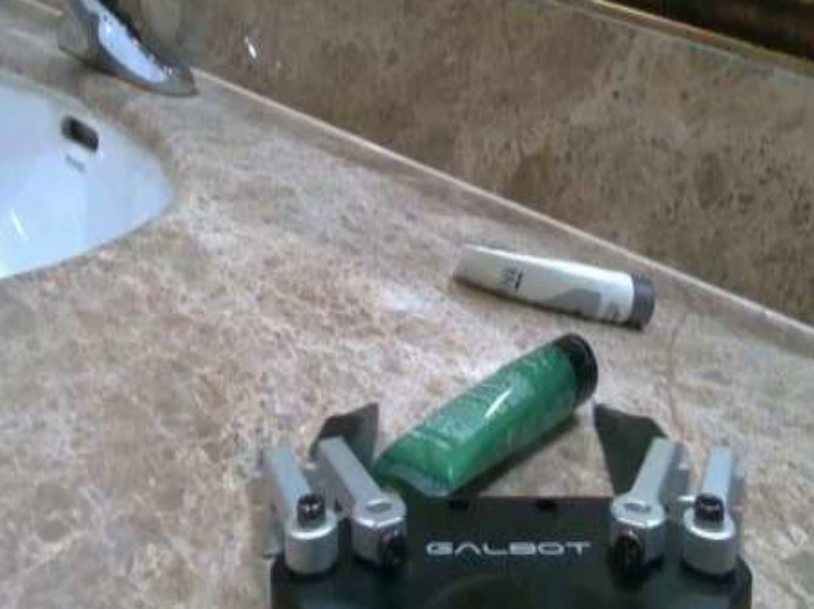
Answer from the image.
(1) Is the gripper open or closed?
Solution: Open
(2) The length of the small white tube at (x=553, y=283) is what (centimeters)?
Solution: around 11.5 cm
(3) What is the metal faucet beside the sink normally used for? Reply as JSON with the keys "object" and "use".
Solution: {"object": "faucet", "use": "supplying water to the sink"}
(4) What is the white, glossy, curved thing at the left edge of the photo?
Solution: A sink basin
